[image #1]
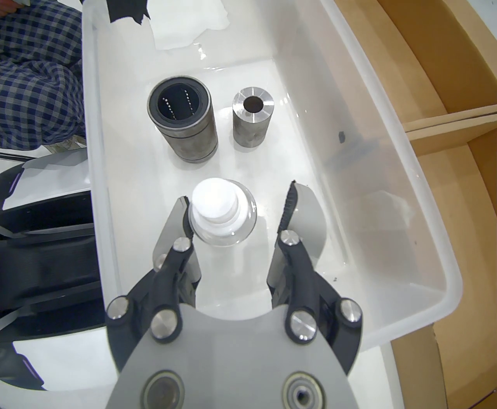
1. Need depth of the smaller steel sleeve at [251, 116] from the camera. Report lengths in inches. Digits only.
6.5
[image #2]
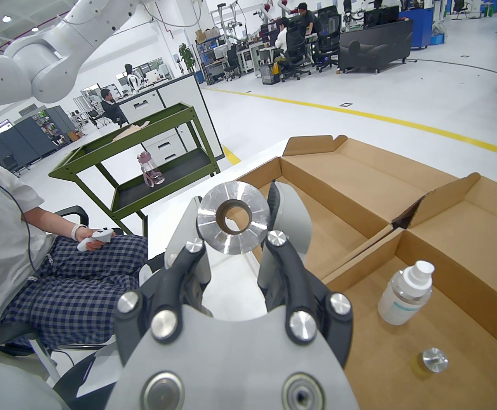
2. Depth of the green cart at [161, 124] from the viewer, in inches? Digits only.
34.6
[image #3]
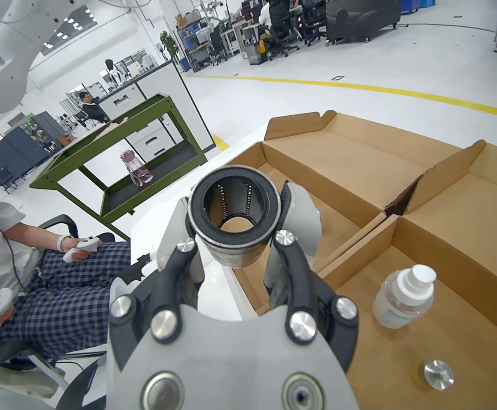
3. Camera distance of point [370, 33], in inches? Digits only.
104.0
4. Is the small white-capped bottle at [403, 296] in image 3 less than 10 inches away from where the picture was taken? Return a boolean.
True
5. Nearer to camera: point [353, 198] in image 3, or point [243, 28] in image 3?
point [353, 198] in image 3
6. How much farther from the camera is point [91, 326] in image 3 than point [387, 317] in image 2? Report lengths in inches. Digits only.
9.9
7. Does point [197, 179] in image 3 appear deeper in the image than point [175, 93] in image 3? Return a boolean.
False
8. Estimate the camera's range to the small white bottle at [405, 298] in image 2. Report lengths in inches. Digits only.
7.2
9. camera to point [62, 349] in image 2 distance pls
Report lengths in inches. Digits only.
23.7
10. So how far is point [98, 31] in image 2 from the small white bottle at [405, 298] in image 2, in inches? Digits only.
27.6
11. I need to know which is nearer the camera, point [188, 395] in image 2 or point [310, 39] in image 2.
point [188, 395] in image 2
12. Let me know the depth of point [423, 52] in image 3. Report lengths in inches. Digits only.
73.4
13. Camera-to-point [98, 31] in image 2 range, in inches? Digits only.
14.5
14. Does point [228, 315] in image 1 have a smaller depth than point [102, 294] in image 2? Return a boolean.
True
